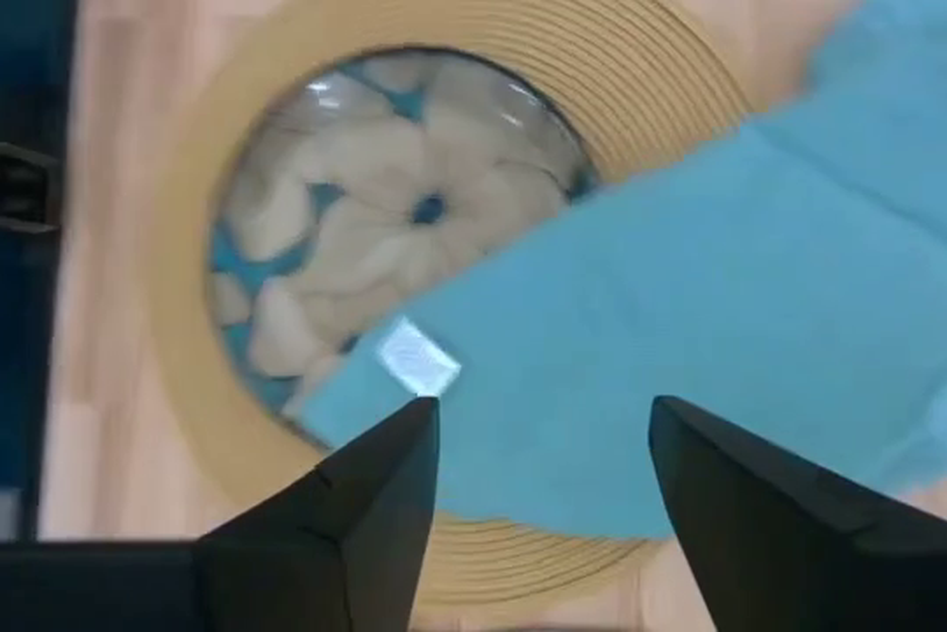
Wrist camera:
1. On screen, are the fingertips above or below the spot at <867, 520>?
above
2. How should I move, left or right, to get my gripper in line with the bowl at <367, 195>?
left
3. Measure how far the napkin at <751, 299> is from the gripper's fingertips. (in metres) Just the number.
0.188
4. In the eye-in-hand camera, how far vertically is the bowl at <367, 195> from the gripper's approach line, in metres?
0.011 up
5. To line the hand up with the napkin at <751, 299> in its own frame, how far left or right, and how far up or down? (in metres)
0.108 right, then 0.026 down
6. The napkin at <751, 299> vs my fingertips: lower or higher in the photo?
higher
